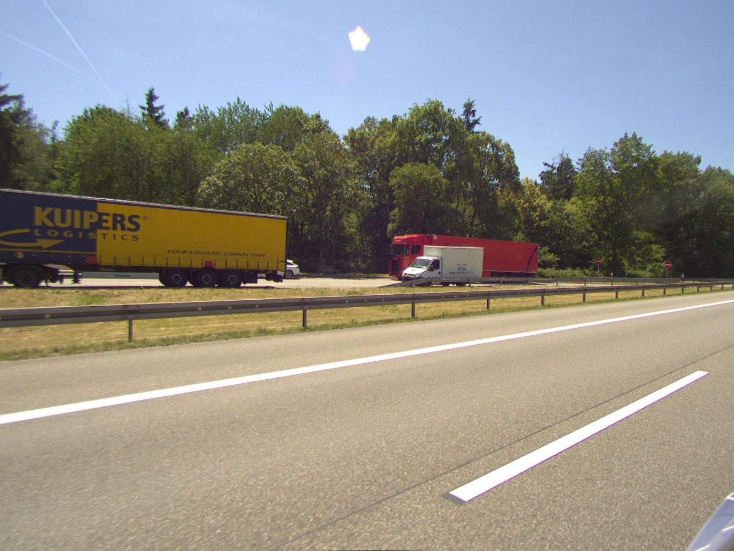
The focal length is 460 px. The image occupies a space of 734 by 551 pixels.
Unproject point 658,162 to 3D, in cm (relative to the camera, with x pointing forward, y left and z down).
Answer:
(6772, -4410, -1634)

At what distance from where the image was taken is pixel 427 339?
9.46m

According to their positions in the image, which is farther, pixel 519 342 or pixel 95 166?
pixel 95 166

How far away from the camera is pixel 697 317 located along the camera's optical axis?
561 inches

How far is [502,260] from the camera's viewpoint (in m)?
44.0

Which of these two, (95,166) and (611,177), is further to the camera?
(611,177)

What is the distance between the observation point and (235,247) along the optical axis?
77.6 ft

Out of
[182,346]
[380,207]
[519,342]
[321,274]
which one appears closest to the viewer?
[182,346]

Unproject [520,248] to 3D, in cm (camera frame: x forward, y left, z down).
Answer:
(4495, -1525, -260)

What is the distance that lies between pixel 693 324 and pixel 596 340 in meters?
4.83

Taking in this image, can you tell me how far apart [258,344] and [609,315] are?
1161 cm

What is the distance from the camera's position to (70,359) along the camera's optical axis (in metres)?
7.31

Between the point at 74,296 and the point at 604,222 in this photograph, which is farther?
the point at 604,222

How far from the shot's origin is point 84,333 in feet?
40.9

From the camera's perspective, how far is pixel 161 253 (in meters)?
21.8

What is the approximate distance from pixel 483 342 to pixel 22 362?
25.9 ft

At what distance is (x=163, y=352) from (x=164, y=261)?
606 inches

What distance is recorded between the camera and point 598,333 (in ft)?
34.6

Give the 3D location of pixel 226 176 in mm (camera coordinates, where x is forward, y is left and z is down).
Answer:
(41131, 12634, -8607)

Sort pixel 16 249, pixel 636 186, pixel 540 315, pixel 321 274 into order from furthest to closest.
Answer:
pixel 636 186 → pixel 321 274 → pixel 16 249 → pixel 540 315

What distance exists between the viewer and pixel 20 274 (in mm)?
19187

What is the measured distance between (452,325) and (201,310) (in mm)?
6098

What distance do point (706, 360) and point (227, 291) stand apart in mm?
17605
